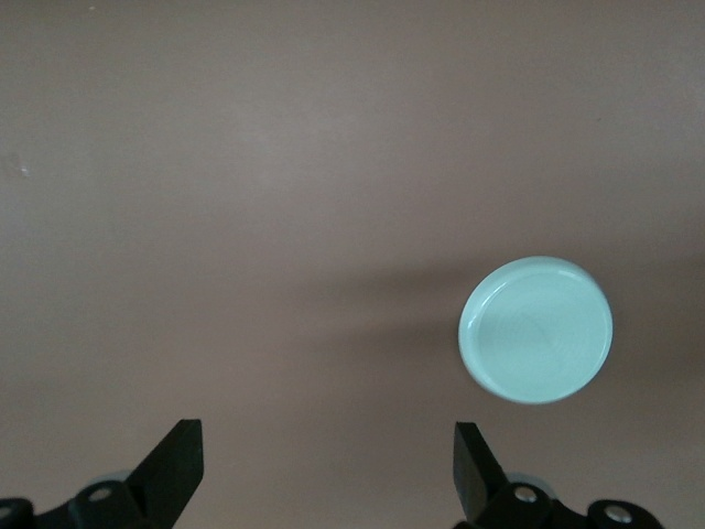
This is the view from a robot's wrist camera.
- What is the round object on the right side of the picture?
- It is a shallow plate.
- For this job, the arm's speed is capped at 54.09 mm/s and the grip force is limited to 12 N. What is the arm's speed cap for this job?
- 54.09 mm/s
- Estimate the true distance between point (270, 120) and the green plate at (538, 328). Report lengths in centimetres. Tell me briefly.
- Approximately 38.7 cm.
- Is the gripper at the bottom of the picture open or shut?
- The gripper is open.
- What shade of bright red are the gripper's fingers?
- They're black, not red.
